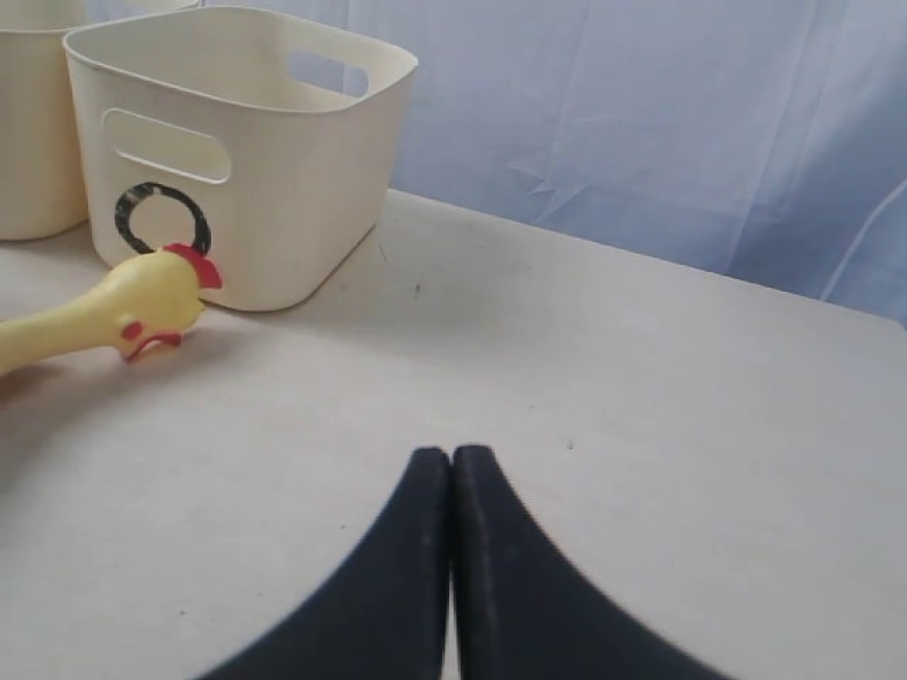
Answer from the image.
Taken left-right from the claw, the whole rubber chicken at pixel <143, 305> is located 16.3 cm to the left.
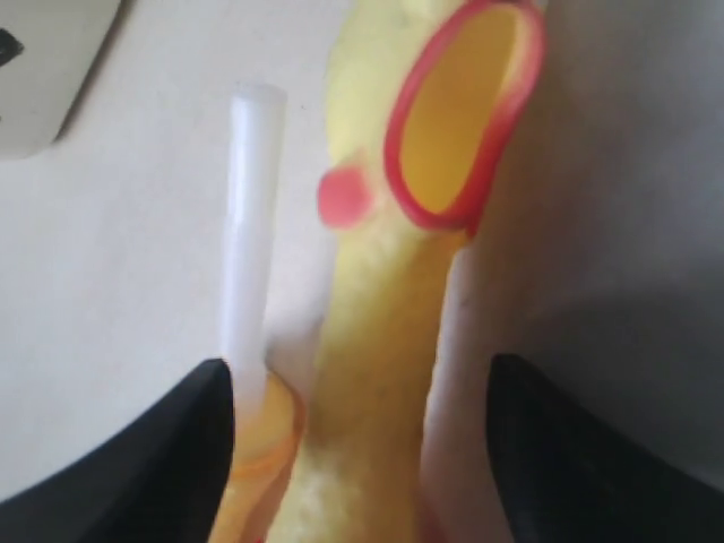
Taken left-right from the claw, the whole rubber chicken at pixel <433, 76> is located 1.1 cm to the right.
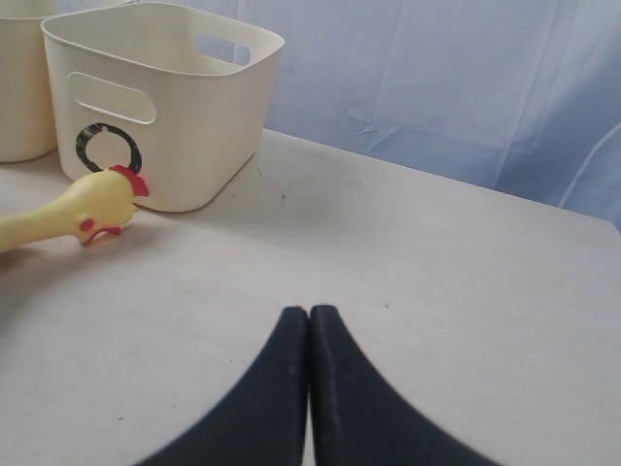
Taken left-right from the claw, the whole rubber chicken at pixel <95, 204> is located 16.5 cm to the left.
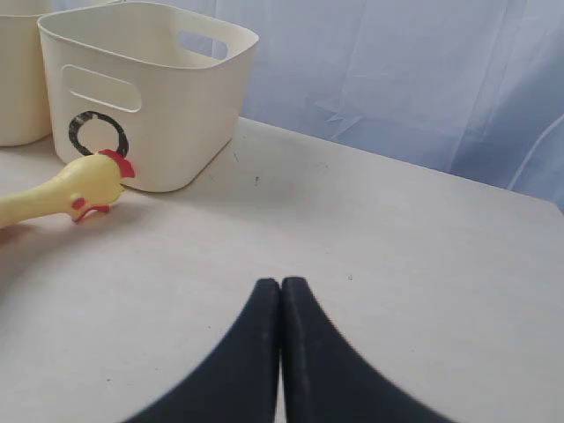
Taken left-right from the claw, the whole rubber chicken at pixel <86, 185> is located 16.5 cm to the left.
